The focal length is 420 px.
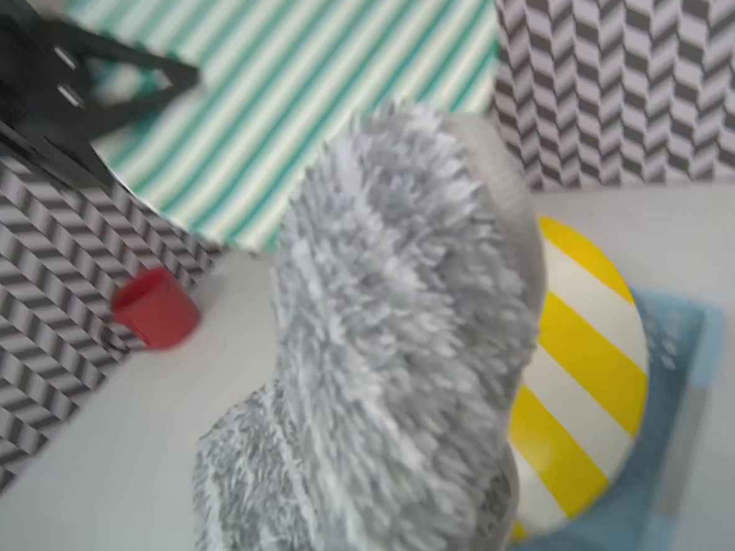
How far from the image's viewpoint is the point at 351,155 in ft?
0.22

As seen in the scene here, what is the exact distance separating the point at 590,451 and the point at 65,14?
0.42 metres

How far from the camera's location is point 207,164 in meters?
0.25

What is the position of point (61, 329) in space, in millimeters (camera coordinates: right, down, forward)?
(-433, 72, 587)

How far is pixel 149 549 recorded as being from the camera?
396 mm

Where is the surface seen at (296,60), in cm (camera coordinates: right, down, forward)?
(-4.3, -12.1, 25.2)

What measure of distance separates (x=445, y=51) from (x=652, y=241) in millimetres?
343

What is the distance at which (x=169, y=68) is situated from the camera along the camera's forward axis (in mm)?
246

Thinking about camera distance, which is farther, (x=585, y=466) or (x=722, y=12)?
(x=722, y=12)

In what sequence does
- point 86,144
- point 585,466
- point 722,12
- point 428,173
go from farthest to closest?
point 722,12 → point 585,466 → point 86,144 → point 428,173

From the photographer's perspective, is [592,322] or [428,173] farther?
[592,322]

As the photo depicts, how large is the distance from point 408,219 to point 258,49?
23.9cm

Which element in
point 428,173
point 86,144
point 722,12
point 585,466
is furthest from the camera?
point 722,12

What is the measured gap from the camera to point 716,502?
275 mm

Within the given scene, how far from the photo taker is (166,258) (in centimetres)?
71.6

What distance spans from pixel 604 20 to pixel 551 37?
51 millimetres

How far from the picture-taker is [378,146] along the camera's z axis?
6.6 cm

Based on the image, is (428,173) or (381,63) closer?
(428,173)

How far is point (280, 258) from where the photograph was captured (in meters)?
0.07

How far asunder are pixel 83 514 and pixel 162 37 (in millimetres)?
464

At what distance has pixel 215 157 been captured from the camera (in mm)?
246

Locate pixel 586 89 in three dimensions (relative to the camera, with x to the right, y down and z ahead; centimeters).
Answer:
(25.1, -19.9, 48.2)

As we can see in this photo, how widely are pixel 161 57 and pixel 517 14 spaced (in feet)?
1.28
